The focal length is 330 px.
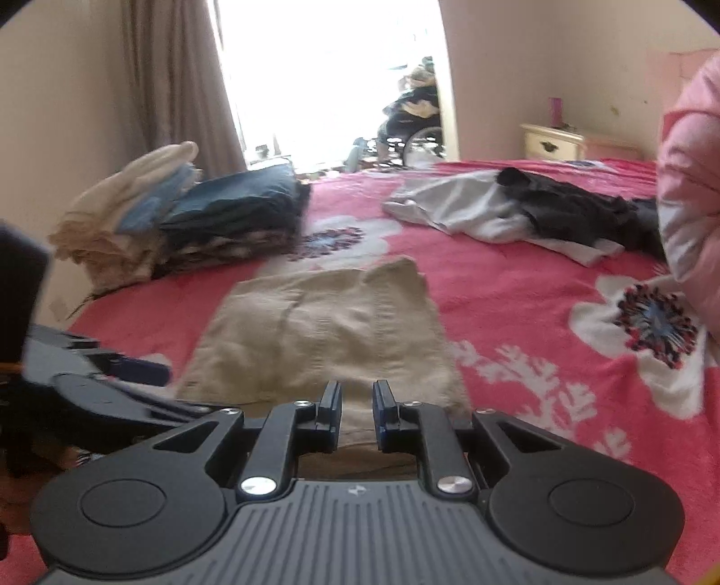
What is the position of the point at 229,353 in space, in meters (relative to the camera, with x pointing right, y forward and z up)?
(-0.106, 0.258, -0.036)

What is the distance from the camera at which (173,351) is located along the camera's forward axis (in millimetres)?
347

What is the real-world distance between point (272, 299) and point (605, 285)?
0.37 m

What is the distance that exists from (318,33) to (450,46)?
6.391 ft

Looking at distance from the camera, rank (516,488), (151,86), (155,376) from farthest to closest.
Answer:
(151,86)
(155,376)
(516,488)

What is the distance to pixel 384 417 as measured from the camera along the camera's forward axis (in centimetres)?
9.6

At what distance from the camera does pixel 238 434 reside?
0.08 meters

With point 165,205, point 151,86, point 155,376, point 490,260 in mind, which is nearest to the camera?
point 155,376

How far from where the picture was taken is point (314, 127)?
3.01 m

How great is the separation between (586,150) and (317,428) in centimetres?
149.6

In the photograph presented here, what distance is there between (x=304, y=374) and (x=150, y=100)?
1971mm

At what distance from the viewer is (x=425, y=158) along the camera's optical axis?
2.01 metres

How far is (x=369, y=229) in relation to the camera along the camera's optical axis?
0.56 meters

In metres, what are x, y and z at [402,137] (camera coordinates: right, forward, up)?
(0.299, 2.110, 1.202)

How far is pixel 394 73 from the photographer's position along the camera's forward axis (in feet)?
9.11

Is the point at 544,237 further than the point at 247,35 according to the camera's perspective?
No

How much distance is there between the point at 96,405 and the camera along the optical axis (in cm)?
10.9

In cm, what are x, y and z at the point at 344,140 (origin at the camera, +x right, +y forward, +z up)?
(-14.8, 308.3, 170.7)

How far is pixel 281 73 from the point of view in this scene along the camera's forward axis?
267.2 cm

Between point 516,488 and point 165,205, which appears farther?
point 165,205

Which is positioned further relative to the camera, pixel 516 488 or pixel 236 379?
pixel 236 379

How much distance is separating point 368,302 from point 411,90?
217.9cm

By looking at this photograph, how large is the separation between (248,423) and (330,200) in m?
0.70
